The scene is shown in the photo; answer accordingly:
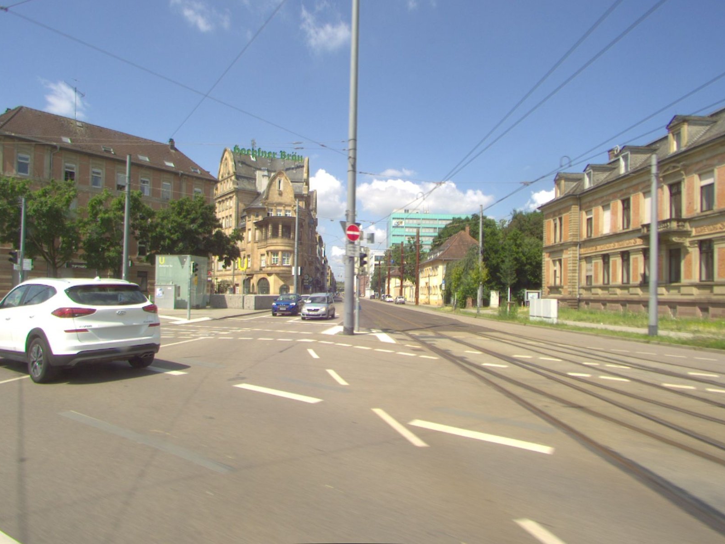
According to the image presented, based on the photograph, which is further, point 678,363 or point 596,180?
point 596,180

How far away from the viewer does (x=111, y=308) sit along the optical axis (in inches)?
267

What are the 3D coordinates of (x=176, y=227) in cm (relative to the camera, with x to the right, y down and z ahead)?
(-1940, -441, 4564)

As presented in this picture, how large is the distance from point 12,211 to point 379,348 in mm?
37181

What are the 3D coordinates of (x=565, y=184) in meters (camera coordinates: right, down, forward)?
(20.34, -8.41, 45.66)

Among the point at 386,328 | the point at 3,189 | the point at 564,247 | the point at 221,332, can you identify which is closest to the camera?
the point at 221,332

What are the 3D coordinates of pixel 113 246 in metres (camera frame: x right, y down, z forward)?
(-24.30, -2.36, 42.46)

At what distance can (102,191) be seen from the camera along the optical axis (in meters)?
39.6

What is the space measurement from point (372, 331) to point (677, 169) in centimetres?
2632

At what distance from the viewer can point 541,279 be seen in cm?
5839

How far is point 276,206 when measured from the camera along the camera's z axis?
71.6m

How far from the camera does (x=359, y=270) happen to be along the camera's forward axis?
17.7 metres

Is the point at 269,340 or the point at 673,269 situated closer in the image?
the point at 269,340

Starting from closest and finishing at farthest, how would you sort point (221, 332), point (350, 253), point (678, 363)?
point (678, 363) < point (221, 332) < point (350, 253)

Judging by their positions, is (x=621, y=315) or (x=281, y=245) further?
(x=281, y=245)

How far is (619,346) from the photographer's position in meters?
15.4

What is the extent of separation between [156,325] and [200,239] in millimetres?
44483

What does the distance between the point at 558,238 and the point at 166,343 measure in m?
45.1

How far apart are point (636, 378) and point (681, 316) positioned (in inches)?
1033

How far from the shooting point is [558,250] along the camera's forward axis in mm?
45763

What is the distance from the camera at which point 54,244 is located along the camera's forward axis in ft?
147

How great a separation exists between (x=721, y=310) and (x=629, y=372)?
2354cm

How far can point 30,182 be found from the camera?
43254mm
